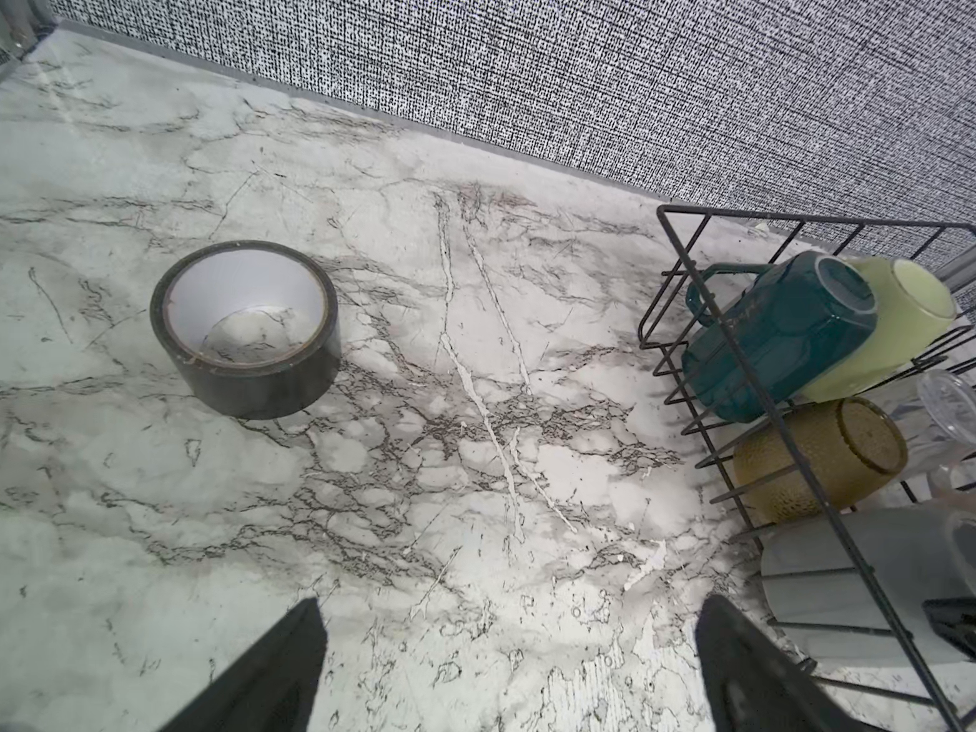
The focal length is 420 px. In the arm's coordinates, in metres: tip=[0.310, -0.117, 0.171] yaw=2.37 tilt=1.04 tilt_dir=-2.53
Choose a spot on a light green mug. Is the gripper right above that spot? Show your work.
Light green mug: at (916, 308)
Going straight down, the gripper lands at: (414, 645)
Offset right in the image ≈ 0.322 m
Offset up in the image ≈ 0.192 m
Image right, in the arm's axes = (cos(yaw), sin(yaw)) = (cos(2.37), sin(2.37)) = (-0.717, 0.697)
Image up, in the arm's axes = (-sin(yaw), cos(yaw)) = (-0.697, -0.717)
Move = offset right · image right + offset up · image up = 0.322 · (-0.717, 0.697) + 0.192 · (-0.697, -0.717) = (-0.365, 0.087) m
Goal = tip + move = (0.310, -0.117) + (-0.365, 0.087) = (-0.055, -0.030) m
Distance to move = √((-0.365)² + 0.087²) = 0.375 m
Lined up (within 0.02 m)? 0.375 ≥ 0.02, so no
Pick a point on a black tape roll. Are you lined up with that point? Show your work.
Black tape roll: at (242, 275)
Going straight down, the gripper lands at: (414, 645)
Offset right in the image ≈ -0.133 m
Offset up in the image ≈ 0.191 m
Image right, in the arm's axes = (cos(yaw), sin(yaw)) = (cos(2.37), sin(2.37)) = (-0.717, 0.697)
Image up, in the arm's axes = (-sin(yaw), cos(yaw)) = (-0.697, -0.717)
Move = offset right · image right + offset up · image up = -0.133 · (-0.717, 0.697) + 0.191 · (-0.697, -0.717) = (-0.038, -0.230) m
Goal = tip + move = (0.310, -0.117) + (-0.038, -0.230) = (0.272, -0.347) m
Distance to move = √((-0.038)² + (-0.230)²) = 0.233 m
Lined up (within 0.02 m)? 0.233 ≥ 0.02, so no
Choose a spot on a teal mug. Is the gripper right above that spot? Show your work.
Teal mug: at (804, 316)
Going straight down, the gripper lands at: (414, 645)
Offset right in the image ≈ 0.214 m
Offset up in the image ≈ 0.166 m
Image right, in the arm's axes = (cos(yaw), sin(yaw)) = (cos(2.37), sin(2.37)) = (-0.717, 0.697)
Image up, in the arm's axes = (-sin(yaw), cos(yaw)) = (-0.697, -0.717)
Move = offset right · image right + offset up · image up = 0.214 · (-0.717, 0.697) + 0.166 · (-0.697, -0.717) = (-0.269, 0.030) m
Goal = tip + move = (0.310, -0.117) + (-0.269, 0.030) = (0.041, -0.087) m
Distance to move = √((-0.269)² + 0.030²) = 0.271 m
Lined up (within 0.02 m)? 0.271 ≥ 0.02, so no
